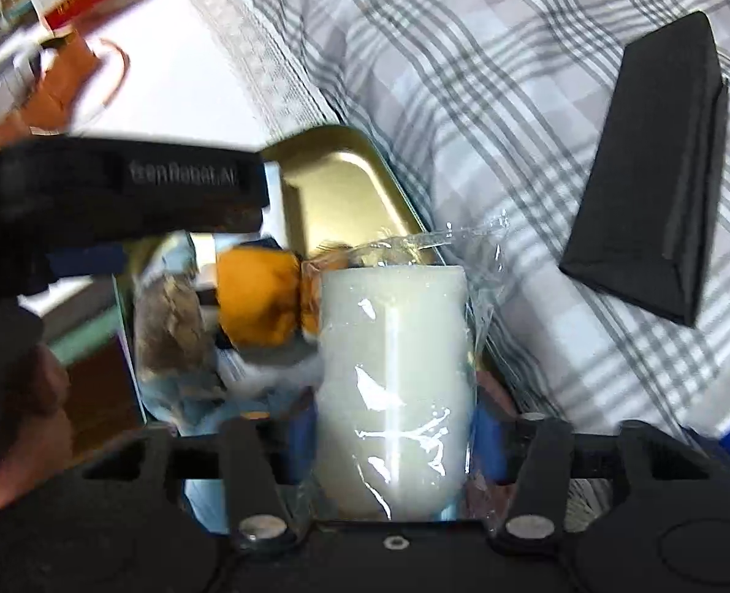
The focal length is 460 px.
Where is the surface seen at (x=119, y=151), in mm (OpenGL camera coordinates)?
(-57, 33, -90)

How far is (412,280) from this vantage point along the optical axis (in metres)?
0.121

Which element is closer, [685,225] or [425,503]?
[425,503]

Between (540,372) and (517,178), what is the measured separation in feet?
0.327

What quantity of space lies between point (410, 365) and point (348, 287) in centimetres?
2.7

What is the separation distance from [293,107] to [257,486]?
0.342m

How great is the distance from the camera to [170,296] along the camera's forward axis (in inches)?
9.90

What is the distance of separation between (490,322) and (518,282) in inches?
1.42

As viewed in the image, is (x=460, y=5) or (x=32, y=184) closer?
(x=32, y=184)

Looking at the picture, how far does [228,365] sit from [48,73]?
438 mm

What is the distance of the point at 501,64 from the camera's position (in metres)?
0.237

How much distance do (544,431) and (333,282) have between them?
0.071 metres

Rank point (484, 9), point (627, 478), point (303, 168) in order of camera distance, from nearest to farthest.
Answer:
point (627, 478), point (484, 9), point (303, 168)

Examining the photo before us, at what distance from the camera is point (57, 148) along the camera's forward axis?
3.12 inches

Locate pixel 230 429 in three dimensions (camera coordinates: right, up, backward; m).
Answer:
(-0.029, -0.028, -0.091)

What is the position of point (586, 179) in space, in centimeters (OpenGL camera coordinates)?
(11.1, 5.9, -20.7)

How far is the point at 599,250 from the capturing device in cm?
17.2

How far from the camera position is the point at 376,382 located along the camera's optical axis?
0.117 metres

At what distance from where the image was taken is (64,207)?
0.083 m

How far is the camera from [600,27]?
0.776ft

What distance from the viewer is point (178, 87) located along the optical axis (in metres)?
0.408

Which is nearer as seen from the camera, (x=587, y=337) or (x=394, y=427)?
(x=394, y=427)

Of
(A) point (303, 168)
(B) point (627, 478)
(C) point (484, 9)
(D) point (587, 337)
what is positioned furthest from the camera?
(A) point (303, 168)
